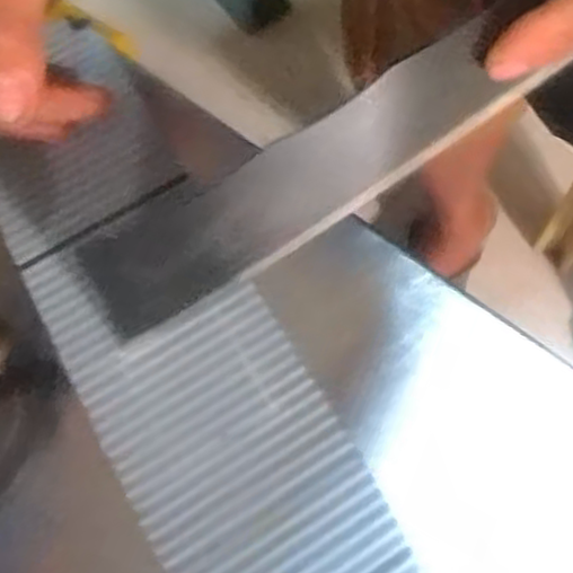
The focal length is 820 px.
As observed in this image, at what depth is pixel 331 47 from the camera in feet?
4.12

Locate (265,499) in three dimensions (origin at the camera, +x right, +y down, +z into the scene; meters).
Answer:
(-0.006, 0.069, 0.279)

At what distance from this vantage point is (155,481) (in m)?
0.28

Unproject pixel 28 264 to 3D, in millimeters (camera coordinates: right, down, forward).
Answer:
(-96, -9, 311)

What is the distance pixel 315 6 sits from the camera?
49.81 inches

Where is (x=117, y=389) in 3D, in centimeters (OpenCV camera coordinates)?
(-5.8, 3.5, 29.2)

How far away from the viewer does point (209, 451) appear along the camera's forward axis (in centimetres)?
28.4

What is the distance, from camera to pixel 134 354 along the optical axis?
11.64 inches

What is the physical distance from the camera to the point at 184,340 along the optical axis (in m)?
0.30

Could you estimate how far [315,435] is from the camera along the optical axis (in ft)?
0.93

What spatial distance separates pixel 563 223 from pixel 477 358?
0.68 metres

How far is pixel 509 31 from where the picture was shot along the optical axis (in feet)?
0.78

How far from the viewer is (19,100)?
26.9 cm

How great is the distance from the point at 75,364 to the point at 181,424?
0.144 feet
